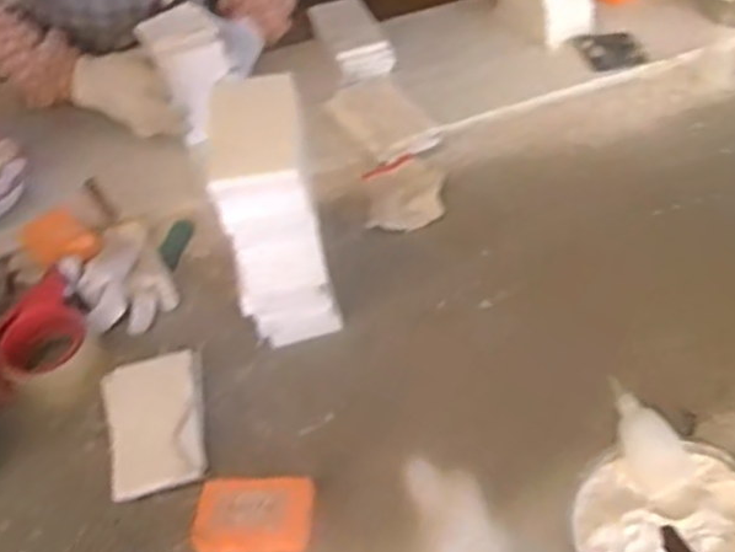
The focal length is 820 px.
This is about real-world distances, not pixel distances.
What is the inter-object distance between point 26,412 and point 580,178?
664 millimetres

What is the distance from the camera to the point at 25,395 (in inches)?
33.65

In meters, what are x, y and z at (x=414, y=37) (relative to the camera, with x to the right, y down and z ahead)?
(0.074, -0.354, 1.233)

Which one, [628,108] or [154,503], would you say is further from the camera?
[628,108]

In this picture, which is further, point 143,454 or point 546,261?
point 546,261

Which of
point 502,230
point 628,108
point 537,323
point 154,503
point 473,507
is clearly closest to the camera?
point 473,507

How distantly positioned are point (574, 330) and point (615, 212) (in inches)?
7.46

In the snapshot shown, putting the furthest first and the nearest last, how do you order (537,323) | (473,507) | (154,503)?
(537,323), (154,503), (473,507)

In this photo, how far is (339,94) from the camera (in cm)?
112.2

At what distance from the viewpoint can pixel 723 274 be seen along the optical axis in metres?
0.829

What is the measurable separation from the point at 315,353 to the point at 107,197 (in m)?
0.398

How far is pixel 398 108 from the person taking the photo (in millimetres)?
1017

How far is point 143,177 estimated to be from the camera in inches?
42.86

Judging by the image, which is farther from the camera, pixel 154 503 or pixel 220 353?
pixel 220 353

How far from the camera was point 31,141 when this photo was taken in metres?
1.122

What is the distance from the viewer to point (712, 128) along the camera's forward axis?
3.306 feet

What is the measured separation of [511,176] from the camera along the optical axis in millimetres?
1003

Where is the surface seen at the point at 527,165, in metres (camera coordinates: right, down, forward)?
(0.204, -0.139, 1.018)

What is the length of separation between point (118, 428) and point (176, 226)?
289 millimetres

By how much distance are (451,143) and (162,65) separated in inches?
14.51

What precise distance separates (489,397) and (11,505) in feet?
1.487

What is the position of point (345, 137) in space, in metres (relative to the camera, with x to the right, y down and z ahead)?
(-0.025, -0.182, 1.092)

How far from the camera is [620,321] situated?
31.69 inches
